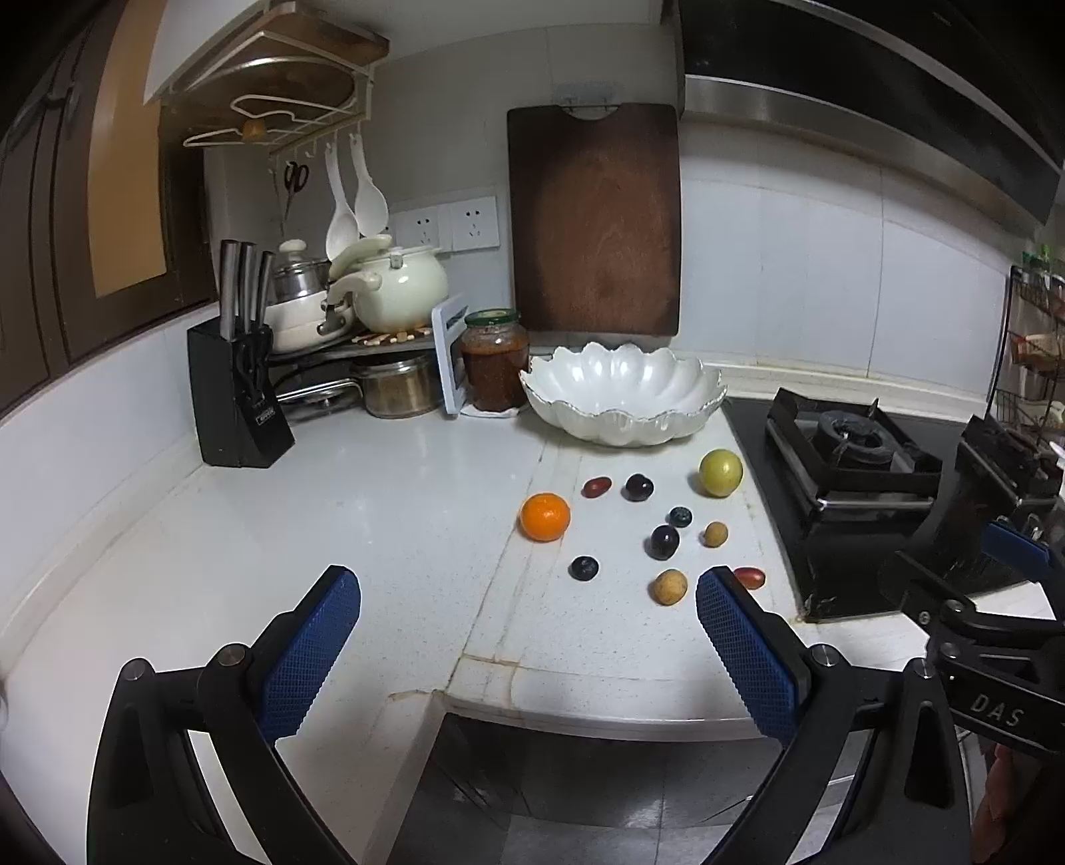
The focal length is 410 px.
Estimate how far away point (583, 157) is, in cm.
50.1
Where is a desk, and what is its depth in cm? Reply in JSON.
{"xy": [373, 506], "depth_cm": 43.3}
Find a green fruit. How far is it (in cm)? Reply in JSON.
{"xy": [721, 471], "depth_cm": 37.9}
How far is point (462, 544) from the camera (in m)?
0.372
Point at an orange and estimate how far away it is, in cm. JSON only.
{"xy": [544, 516], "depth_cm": 35.4}
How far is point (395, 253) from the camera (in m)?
0.521
